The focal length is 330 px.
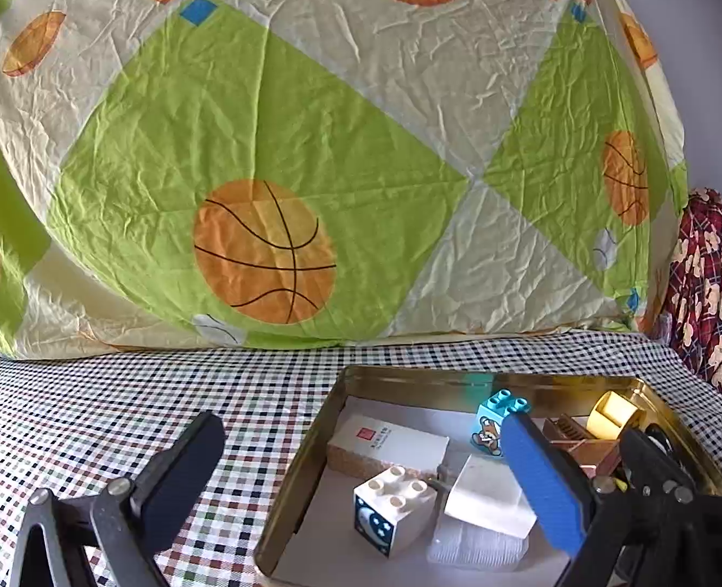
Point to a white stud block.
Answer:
[396, 511]

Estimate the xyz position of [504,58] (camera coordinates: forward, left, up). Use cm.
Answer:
(32.5, -18.5, 31.1)

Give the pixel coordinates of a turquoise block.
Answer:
(496, 424)

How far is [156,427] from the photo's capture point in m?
0.248

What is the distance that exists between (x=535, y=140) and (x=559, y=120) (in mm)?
63

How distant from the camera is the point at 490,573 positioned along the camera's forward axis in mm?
120

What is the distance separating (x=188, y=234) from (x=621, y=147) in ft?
2.075

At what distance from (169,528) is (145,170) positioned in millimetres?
358

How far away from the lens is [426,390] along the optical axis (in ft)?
0.877

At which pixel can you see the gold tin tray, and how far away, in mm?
(290, 486), 153 mm

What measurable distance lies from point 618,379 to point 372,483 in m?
0.246

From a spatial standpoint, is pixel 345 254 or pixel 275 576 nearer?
pixel 275 576

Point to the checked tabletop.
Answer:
[100, 416]

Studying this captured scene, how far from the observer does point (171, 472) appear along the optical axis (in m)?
0.066

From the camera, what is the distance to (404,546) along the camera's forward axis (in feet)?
0.462

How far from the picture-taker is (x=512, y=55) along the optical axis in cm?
32.4

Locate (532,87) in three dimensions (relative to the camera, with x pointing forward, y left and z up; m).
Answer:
(0.339, -0.227, 0.281)

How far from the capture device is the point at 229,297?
0.346 metres

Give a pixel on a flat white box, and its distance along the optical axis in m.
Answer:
[387, 446], 0.203 m

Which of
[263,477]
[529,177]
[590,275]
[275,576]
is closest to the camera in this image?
[275,576]

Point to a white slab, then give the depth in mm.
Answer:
(485, 497), 132 mm

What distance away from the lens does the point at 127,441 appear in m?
0.221

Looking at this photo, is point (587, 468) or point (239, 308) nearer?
point (587, 468)
